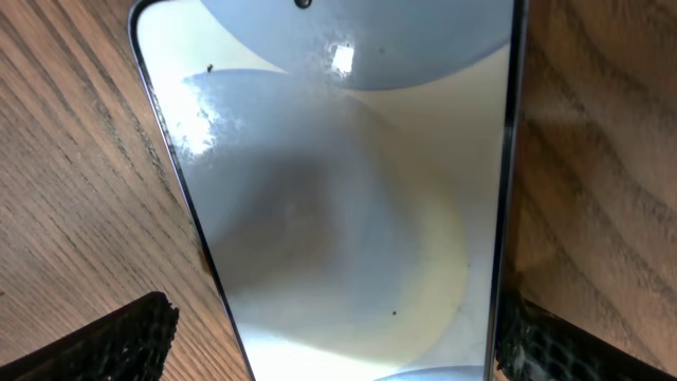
- by how far is the phone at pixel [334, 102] above or below the gripper axis in the wrist cam image
Roughly is fine. Reply in plain English.
- 56mm up in the tool frame.
- How far must you still advance to be level with the phone? Roughly is fine. Reply in plain English.
- 6mm forward.
